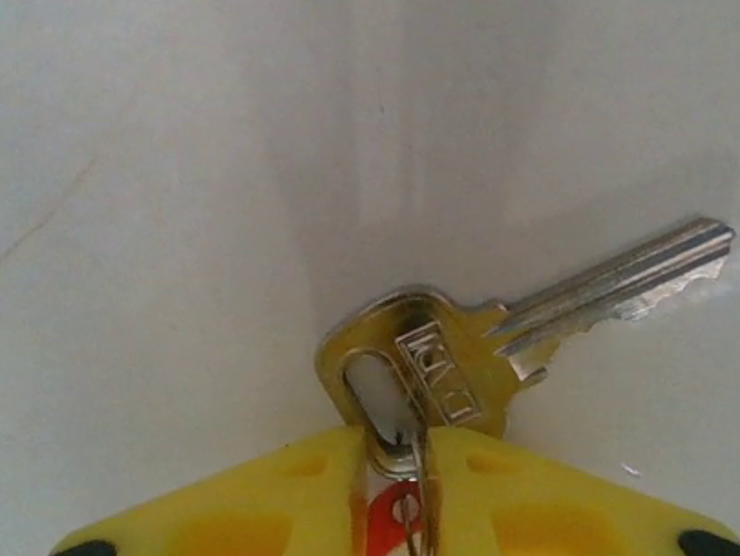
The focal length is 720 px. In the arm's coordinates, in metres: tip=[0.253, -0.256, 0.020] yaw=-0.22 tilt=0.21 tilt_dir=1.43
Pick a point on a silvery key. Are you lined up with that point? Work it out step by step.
Silvery key: at (475, 361)
Where the gripper would land: (396, 462)
Gap right in the image ~ 0.010 m
Gap up in the image ~ 0.014 m
Image right, in the arm's axes = (cos(yaw), sin(yaw)) = (cos(-0.22), sin(-0.22)) = (0.976, -0.218)
Image up, in the arm's axes = (-sin(yaw), cos(yaw)) = (0.218, 0.976)
Move = gap right * image right + gap up * image up = 0.010 * (0.976, -0.218) + 0.014 * (0.218, 0.976) = (0.013, 0.011) m
Goal = tip + move = (0.253, -0.256) + (0.013, 0.011) = (0.266, -0.245) m
Distance to move = sqrt(0.013**2 + 0.011**2) = 0.017 m
Lined up (within 0.02 m)? 0.017 < 0.02, so yes
